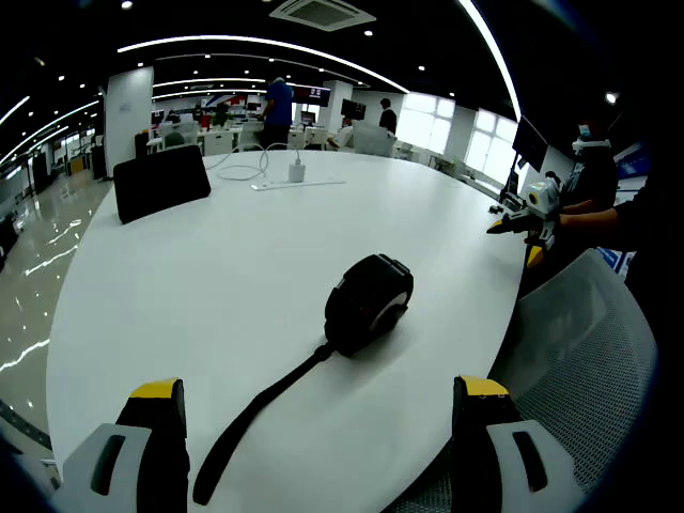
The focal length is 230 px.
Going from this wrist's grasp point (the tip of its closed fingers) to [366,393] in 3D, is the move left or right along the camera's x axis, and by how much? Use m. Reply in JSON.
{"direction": "right", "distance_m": 0.028}

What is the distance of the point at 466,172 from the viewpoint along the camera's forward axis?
4.353 meters

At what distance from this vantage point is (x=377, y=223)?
1.548ft

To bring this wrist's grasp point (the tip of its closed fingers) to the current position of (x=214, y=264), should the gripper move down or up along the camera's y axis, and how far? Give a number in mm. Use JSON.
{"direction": "up", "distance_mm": 66}

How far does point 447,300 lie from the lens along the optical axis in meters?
0.302

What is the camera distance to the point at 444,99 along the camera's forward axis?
4.111 m

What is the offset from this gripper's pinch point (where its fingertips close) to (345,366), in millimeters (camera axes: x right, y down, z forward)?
(11, 32, 86)

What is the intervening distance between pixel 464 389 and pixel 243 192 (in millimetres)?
558

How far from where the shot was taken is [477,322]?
10.78 inches

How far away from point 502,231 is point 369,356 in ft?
1.447

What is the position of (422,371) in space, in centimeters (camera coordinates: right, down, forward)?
(9.5, 10.4, 20.5)

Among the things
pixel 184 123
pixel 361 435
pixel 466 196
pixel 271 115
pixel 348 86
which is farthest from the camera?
pixel 348 86

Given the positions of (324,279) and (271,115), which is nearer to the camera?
(324,279)

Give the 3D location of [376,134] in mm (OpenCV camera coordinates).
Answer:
(390, -1144, 1646)

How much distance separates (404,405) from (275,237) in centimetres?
30.1

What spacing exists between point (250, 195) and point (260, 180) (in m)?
0.126

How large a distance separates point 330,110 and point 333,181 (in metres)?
6.294

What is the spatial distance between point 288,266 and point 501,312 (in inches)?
13.97

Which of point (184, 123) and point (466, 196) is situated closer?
point (466, 196)

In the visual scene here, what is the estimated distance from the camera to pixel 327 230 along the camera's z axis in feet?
1.338

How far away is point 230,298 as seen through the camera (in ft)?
0.797

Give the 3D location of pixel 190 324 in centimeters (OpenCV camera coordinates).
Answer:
(-14.7, 5.7, 20.3)

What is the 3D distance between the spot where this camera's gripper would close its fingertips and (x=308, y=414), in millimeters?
76

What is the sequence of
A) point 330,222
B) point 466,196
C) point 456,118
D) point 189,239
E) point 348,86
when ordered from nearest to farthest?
1. point 189,239
2. point 330,222
3. point 466,196
4. point 456,118
5. point 348,86

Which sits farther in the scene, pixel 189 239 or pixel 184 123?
pixel 184 123

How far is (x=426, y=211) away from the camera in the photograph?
0.623m

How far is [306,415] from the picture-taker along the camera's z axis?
158mm
